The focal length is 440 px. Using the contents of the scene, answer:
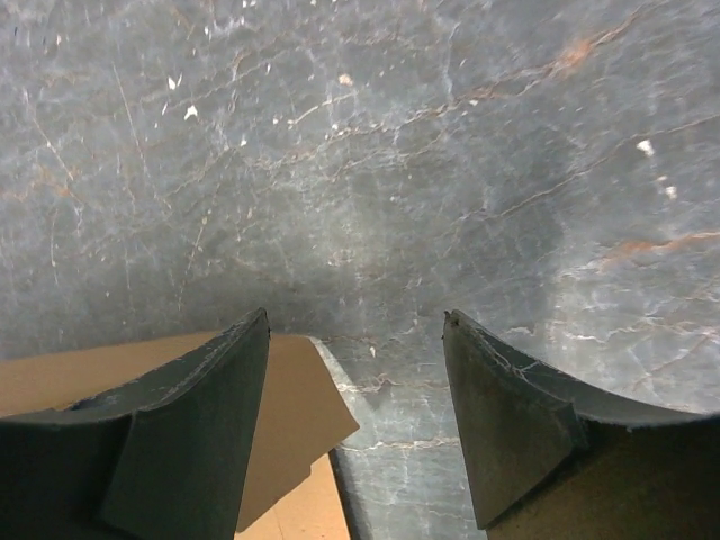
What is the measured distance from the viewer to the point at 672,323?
8.40 inches

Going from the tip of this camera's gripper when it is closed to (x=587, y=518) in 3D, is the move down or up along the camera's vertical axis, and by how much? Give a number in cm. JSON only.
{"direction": "down", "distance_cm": 1.9}

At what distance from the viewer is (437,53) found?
236 mm

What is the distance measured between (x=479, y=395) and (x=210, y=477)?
0.210 feet

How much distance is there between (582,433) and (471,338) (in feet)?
0.188

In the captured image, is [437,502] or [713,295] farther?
[437,502]

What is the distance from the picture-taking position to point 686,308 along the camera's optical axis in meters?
0.211

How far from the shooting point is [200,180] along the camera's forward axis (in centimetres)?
29.6

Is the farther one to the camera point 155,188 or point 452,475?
point 155,188

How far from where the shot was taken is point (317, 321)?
0.278m

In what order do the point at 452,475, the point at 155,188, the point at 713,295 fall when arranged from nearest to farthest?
the point at 713,295
the point at 452,475
the point at 155,188

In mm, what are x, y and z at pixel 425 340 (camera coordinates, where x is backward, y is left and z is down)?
(-256, -38, 40)

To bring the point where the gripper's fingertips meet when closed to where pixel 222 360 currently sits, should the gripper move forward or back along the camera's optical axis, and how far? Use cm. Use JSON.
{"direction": "back", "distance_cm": 5.0}

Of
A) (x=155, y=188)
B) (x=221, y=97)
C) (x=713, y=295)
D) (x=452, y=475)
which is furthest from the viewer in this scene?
(x=155, y=188)

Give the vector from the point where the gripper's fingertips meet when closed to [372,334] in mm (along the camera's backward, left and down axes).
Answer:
(-117, -10, 21)

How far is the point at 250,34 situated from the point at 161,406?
10.42 inches

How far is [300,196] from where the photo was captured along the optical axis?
27.2 cm

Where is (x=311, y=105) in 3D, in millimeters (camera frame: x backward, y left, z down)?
(-263, 29, -100)

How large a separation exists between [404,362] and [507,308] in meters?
0.068

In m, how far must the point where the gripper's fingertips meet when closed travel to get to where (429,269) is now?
0.111

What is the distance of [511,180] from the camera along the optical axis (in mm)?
231

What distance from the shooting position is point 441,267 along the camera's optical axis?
0.248m

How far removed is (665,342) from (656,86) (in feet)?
0.406

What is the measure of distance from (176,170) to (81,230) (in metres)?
0.103

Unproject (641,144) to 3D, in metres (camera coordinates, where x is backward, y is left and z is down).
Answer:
(-0.209, -0.136, -0.061)

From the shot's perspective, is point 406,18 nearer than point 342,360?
Yes

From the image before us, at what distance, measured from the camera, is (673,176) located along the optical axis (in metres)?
0.206
